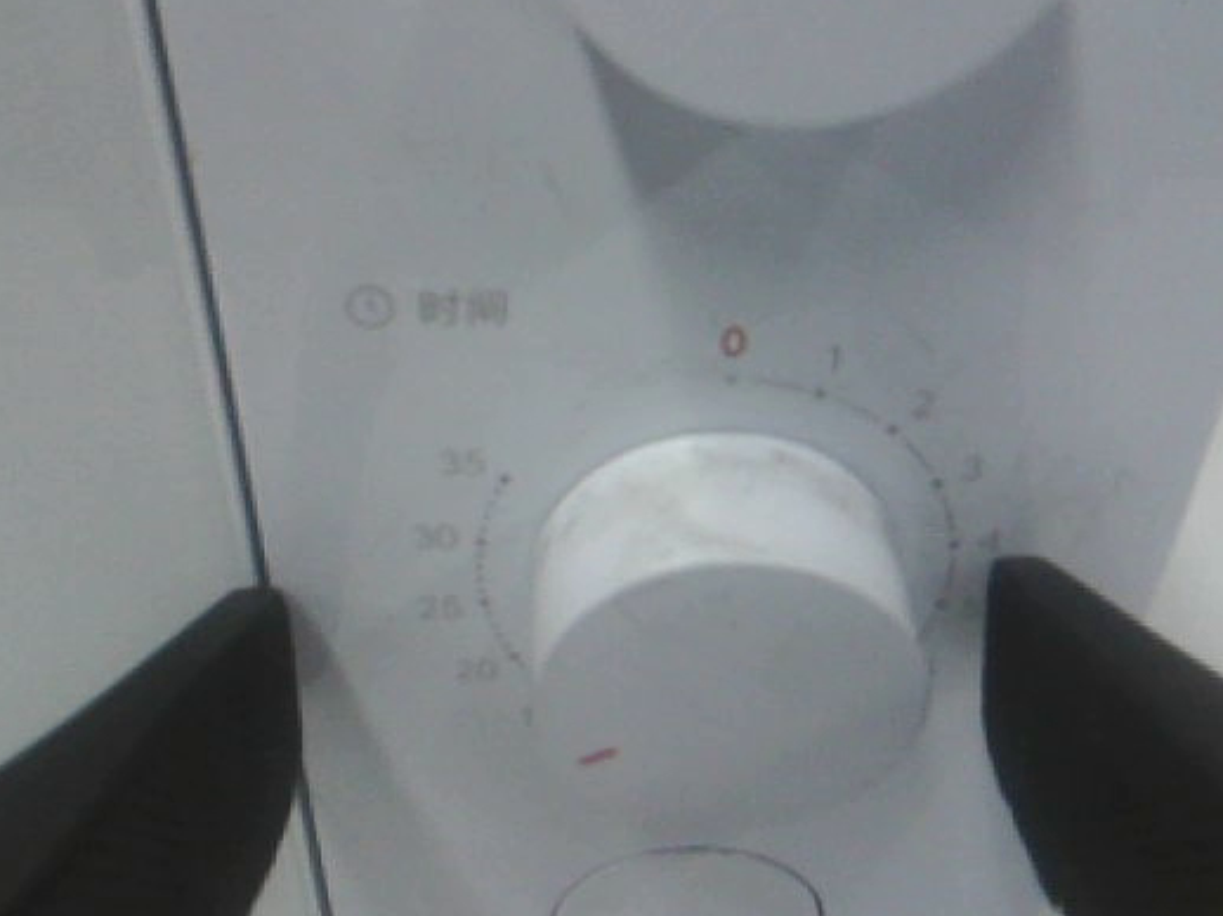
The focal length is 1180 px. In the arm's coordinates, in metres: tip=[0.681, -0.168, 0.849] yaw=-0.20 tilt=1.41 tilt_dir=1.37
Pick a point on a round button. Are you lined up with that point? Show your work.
Round button: at (688, 900)
Spot straight below the gripper: (626, 650)
Error right in the image ≈ 0.010 m
Error up in the image ≈ 0.006 m (as if seen from straight overhead; perspective puts the point's pixel below the landing spot)
Image right, in the arm's axes = (cos(yaw), sin(yaw)) = (cos(-0.20), sin(-0.20)) = (0.980, -0.199)
Image up, in the arm's axes = (-sin(yaw), cos(yaw)) = (0.199, 0.980)
Move = error right × image right + error up × image up = 0.010 × (0.980, -0.199) + 0.006 × (0.199, 0.980) = (0.011, 0.004) m
Goal = tip + move = (0.681, -0.168) + (0.011, 0.004) = (0.692, -0.164) m
Length of the move = √(0.011² + 0.004²) = 0.012 m
Lined up (within 0.02 m)? 0.012 < 0.02, so yes
